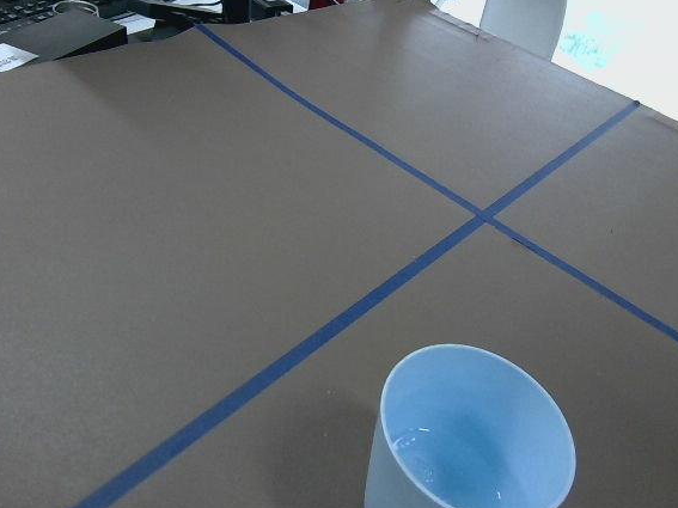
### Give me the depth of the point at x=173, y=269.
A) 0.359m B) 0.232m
A

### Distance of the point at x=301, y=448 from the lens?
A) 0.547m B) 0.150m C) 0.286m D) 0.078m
C

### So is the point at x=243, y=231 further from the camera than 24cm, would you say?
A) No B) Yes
B

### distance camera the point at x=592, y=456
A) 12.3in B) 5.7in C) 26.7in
A

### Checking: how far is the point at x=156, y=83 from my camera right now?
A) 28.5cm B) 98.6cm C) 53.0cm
C

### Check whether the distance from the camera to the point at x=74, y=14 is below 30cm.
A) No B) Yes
A

